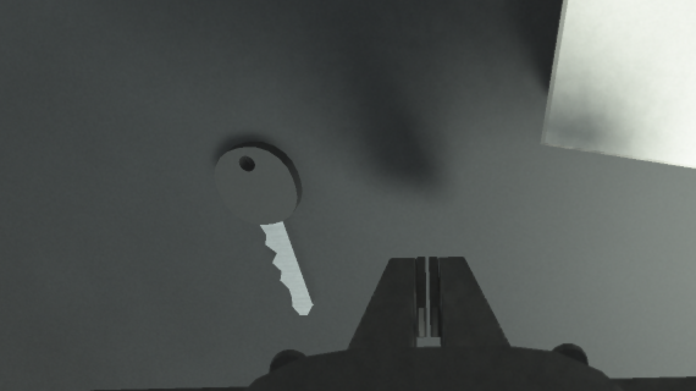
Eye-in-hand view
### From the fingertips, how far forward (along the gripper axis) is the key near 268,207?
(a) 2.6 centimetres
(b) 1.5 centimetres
(a) 2.6 centimetres

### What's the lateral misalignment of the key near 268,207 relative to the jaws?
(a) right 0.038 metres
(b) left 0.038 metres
(b) left 0.038 metres

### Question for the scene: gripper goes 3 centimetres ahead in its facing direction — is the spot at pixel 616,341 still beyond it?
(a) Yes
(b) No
(b) No

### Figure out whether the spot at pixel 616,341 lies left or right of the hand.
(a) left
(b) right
(b) right

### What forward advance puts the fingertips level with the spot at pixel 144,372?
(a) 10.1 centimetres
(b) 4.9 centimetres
(b) 4.9 centimetres

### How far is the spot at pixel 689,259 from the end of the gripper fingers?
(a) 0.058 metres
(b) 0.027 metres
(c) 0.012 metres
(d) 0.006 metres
(a) 0.058 metres

